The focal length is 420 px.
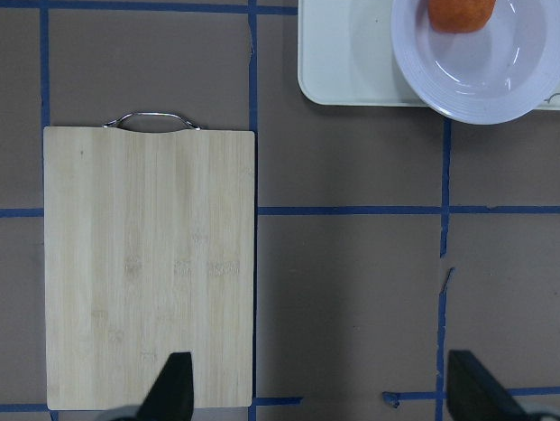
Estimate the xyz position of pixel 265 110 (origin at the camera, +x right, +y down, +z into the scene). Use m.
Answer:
(-0.017, -0.120, 0.503)

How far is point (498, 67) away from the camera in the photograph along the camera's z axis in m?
0.514

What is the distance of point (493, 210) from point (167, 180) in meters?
0.406

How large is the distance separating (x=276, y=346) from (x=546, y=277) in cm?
36.1

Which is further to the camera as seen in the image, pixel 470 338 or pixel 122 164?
pixel 470 338

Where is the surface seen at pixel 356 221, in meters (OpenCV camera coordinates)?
(0.095, 0.014, 0.518)

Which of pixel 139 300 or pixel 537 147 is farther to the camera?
pixel 537 147

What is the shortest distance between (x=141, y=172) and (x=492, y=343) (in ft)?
1.605

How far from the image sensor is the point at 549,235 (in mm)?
533

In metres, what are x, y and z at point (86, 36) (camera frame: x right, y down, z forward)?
(-0.225, -0.202, 0.486)

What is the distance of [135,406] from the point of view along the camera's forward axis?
19.62 inches

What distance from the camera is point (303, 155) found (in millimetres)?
509

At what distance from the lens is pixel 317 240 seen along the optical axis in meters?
0.516

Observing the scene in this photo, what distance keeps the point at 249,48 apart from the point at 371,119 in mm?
170

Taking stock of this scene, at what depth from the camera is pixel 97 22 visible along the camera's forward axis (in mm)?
486

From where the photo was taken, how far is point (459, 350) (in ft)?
1.748

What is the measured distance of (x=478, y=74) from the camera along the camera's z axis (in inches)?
20.20

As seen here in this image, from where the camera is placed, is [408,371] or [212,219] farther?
[408,371]

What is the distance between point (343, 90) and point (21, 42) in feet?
1.243

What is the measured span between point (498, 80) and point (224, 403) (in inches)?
20.48

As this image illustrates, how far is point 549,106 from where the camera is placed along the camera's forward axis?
0.521m
